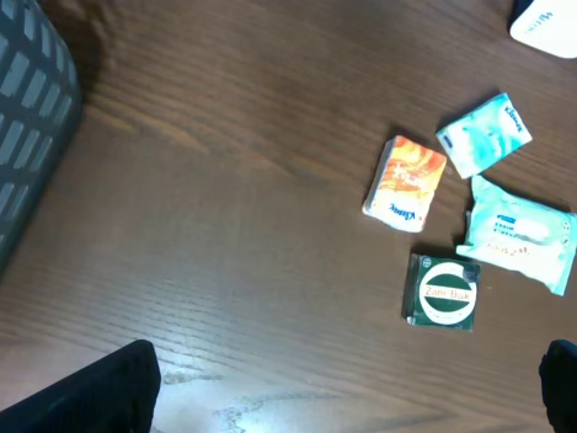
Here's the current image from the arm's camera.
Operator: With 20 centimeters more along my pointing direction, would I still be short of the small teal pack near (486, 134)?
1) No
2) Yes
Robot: 2
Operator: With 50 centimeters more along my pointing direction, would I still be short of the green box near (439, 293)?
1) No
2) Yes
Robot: 1
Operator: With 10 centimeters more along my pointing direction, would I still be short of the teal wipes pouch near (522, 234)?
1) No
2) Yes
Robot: 2
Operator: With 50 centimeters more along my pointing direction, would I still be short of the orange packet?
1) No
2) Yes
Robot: 1
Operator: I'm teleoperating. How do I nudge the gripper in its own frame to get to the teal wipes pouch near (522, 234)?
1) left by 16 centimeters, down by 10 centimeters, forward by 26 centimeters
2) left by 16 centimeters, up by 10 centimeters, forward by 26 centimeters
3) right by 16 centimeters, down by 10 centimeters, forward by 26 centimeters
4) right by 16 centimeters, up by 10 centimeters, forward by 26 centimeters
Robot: 3
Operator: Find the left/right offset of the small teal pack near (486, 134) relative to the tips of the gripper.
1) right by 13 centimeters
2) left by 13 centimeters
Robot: 1
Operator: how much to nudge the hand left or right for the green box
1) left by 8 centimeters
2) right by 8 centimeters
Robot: 2
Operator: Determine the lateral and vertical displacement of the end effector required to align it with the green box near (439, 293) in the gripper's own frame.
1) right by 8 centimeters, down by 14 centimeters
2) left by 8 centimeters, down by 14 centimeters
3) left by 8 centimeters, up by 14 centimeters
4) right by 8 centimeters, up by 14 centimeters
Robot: 1
